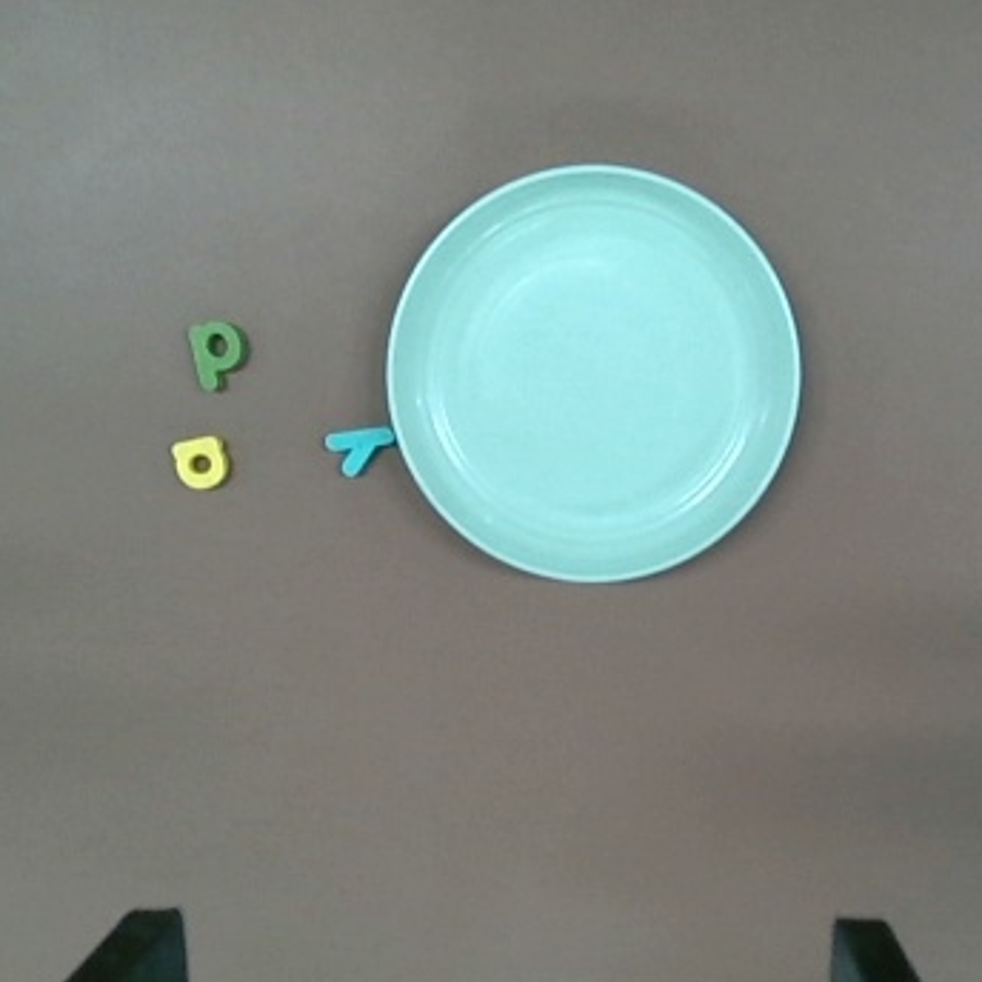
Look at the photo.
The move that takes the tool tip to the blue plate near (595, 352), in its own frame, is 1.6 centimetres right, 10.8 centimetres up and 39.8 centimetres forward.
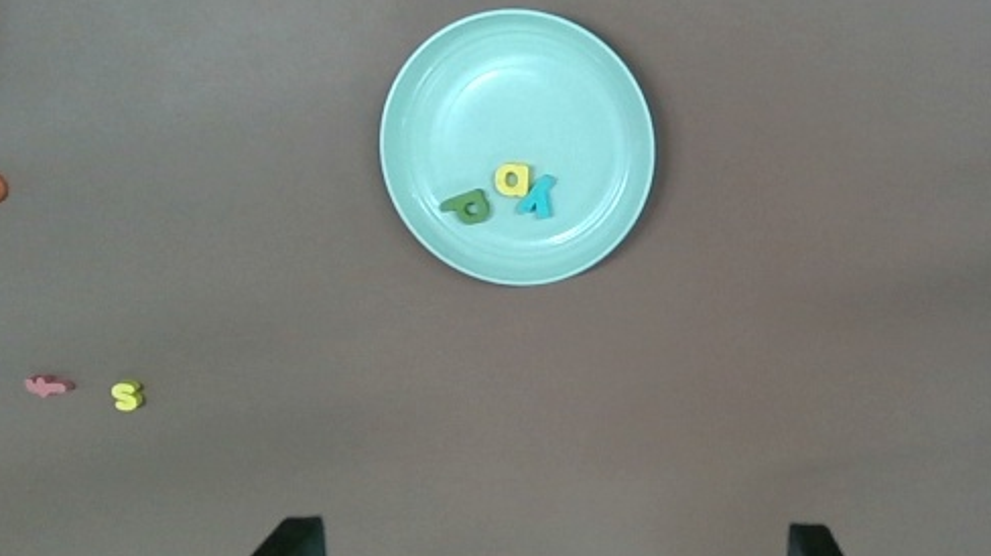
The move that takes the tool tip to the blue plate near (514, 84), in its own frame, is 5.9 centimetres left, 13.5 centimetres up and 42.4 centimetres forward.
